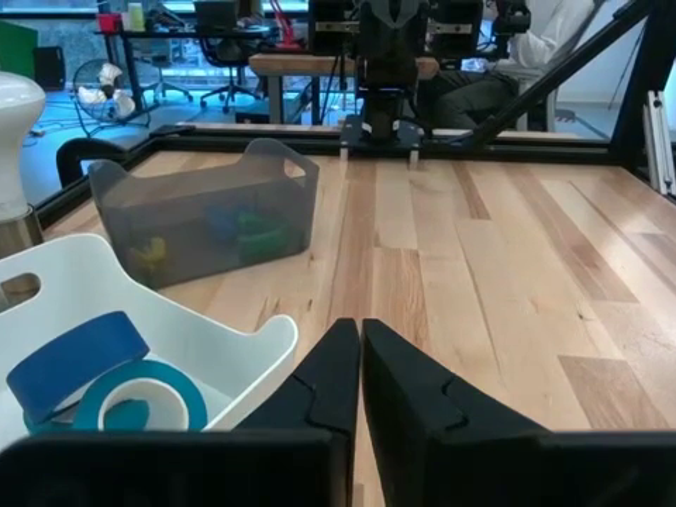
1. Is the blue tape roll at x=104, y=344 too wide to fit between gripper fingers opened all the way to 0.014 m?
Yes.
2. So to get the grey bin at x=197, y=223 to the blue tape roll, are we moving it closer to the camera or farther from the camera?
closer
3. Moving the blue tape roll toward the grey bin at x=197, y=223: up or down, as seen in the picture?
up
